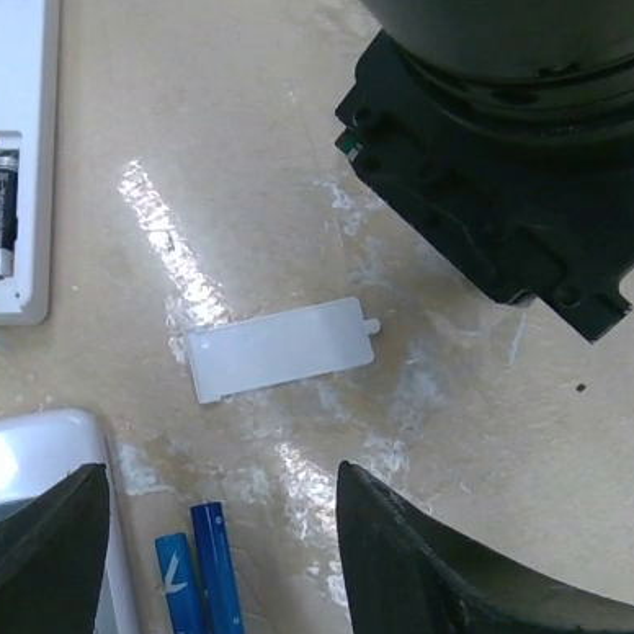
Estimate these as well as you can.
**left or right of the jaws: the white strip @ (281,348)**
From the hand's current position, the white strip @ (281,348) is to the right.

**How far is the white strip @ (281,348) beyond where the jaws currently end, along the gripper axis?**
The remaining forward travel before the fingers are even with the white strip @ (281,348) is 0.073m.

